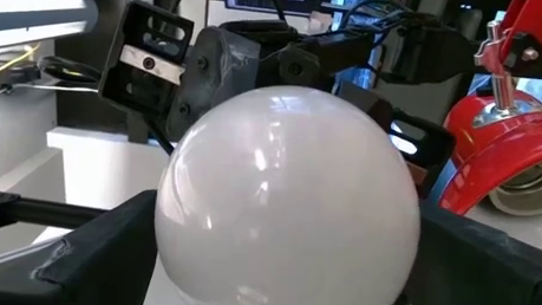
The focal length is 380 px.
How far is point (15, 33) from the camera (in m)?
1.555
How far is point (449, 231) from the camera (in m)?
0.076
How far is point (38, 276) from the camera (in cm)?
6.0
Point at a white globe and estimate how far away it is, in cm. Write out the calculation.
Location: (286, 222)
Edges: (156, 218), (418, 218)
Size in pixels = 418 - 156 = 262 px
Actual size ~ 5.8 cm
Distance from the camera = focal length * actual size / size in pixels = 380 * 5.8 / 262 = 8.4 cm
